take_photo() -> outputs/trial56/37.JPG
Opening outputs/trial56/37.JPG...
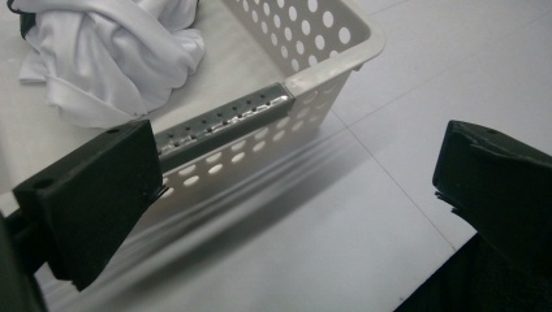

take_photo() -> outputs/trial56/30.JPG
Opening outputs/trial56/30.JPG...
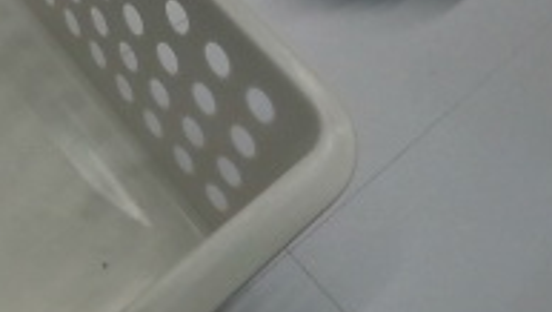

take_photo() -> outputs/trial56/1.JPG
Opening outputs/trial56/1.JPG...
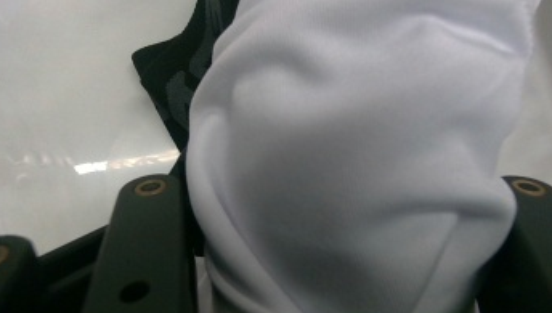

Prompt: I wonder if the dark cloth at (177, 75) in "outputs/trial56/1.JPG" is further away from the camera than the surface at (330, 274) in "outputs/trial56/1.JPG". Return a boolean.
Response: true

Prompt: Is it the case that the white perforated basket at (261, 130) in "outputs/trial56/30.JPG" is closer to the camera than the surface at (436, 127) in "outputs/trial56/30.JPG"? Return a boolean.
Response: true

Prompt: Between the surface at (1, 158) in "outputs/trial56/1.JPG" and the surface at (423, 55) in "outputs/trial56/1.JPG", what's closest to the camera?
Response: Between the surface at (423, 55) in "outputs/trial56/1.JPG" and the surface at (1, 158) in "outputs/trial56/1.JPG", the nearer to the camera turns out to be the surface at (423, 55) in "outputs/trial56/1.JPG".

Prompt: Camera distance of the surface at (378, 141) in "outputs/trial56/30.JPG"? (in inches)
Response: The picture puts the surface at (378, 141) in "outputs/trial56/30.JPG" at a depth of 9.1 inches.

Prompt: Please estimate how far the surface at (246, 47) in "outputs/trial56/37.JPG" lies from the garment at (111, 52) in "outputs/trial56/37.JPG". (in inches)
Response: The distance separating the surface at (246, 47) in "outputs/trial56/37.JPG" and the garment at (111, 52) in "outputs/trial56/37.JPG" is roughly 4.4 inches.

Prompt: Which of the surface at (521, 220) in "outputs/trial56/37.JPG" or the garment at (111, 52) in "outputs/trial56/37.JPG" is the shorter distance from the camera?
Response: Looking at the surface at (521, 220) in "outputs/trial56/37.JPG" and the garment at (111, 52) in "outputs/trial56/37.JPG", the camera sits closer to the surface at (521, 220) in "outputs/trial56/37.JPG".

